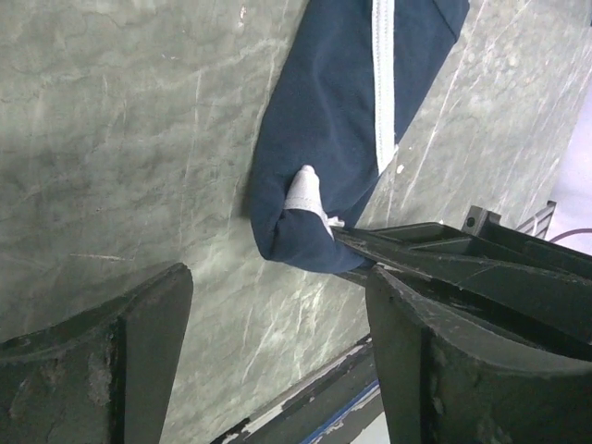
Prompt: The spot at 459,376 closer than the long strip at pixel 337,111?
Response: Yes

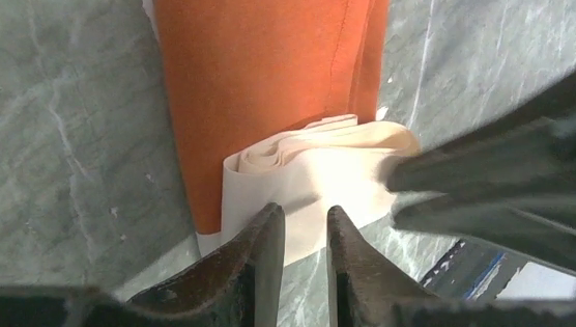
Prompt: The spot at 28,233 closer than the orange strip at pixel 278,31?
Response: Yes

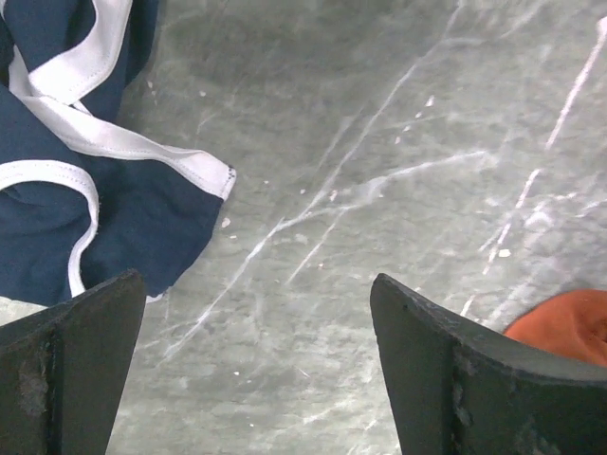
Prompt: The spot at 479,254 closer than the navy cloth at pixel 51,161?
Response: No

